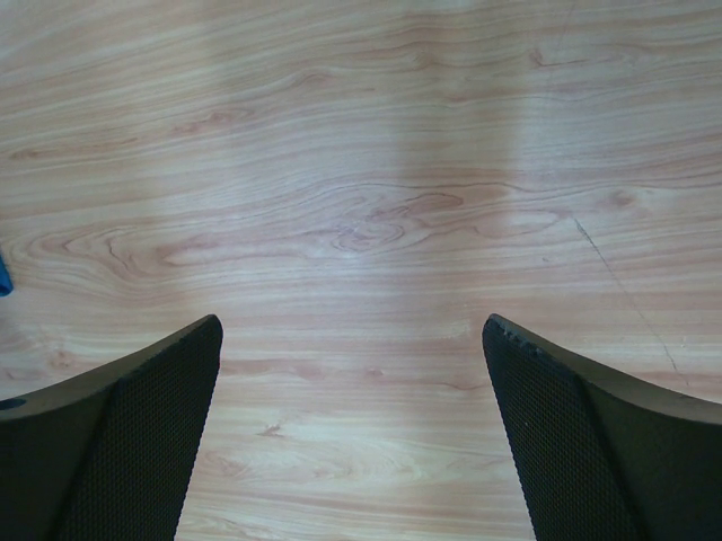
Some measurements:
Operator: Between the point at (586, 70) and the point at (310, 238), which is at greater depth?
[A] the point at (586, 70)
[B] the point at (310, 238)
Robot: [B]
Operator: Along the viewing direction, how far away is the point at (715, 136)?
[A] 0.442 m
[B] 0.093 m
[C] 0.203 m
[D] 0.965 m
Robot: [C]
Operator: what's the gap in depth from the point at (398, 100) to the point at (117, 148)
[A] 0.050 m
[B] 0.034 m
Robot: [A]
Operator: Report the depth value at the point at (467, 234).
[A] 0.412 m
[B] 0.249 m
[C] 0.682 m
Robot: [B]
